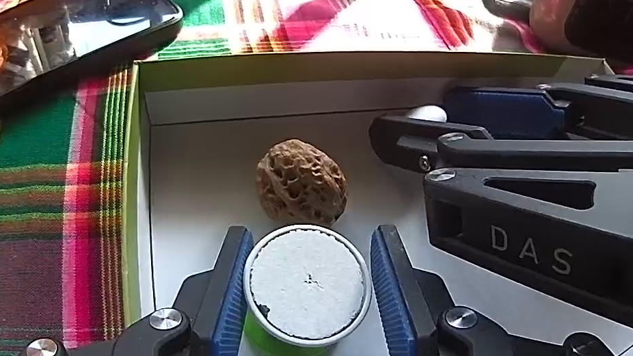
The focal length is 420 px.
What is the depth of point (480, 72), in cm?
18.2
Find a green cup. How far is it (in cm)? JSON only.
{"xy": [307, 292], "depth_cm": 10.0}
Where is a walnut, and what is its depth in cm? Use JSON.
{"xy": [301, 180], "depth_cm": 12.9}
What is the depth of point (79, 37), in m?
0.177
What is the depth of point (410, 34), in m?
0.235
